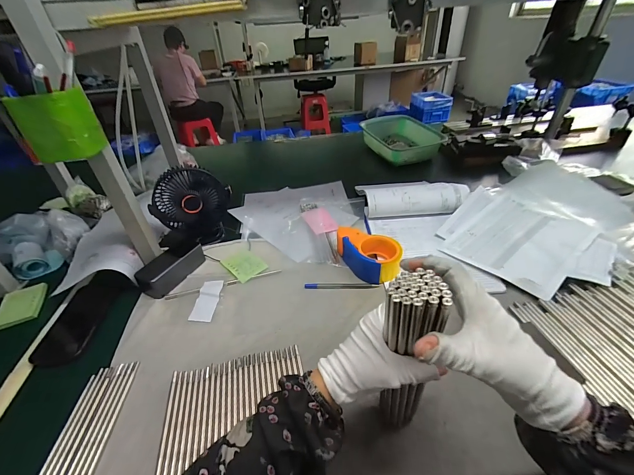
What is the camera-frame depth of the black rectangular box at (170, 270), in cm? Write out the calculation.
Edges: (141, 291), (201, 246)
Real span parallel to the image plane: about 15.2 cm
Span in the image = sqrt((201 - 141)^2 + (291 - 246)^2) = 75 px
Focal length: about 290 px
Depth = focal length * real span / span in the image = 290 * 15.2 / 75 = 58.8 cm
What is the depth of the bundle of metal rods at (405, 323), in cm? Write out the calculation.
Edges: (418, 268), (408, 423)
Real span parallel to the image plane: about 16.3 cm
Span in the image = sqrt((418 - 408)^2 + (423 - 268)^2) = 155 px
Depth = focal length * real span / span in the image = 290 * 16.3 / 155 = 30.5 cm
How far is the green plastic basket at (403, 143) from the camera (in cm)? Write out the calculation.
Edges: (363, 120), (434, 156)
Real span parallel to the image plane: about 29.4 cm
Span in the image = sqrt((434 - 363)^2 + (156 - 120)^2) = 80 px
Depth = focal length * real span / span in the image = 290 * 29.4 / 80 = 106.6 cm
